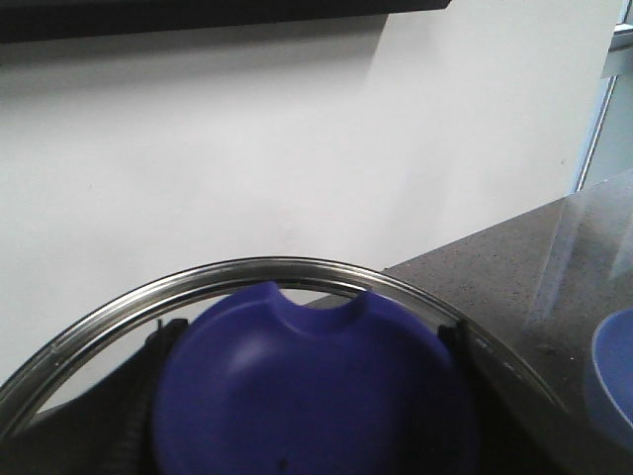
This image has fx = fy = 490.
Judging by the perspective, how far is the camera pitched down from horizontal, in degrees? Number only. 33
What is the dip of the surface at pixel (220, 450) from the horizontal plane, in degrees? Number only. 30
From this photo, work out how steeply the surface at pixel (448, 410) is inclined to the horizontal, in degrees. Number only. 42
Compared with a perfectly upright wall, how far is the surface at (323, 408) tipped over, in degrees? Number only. 60
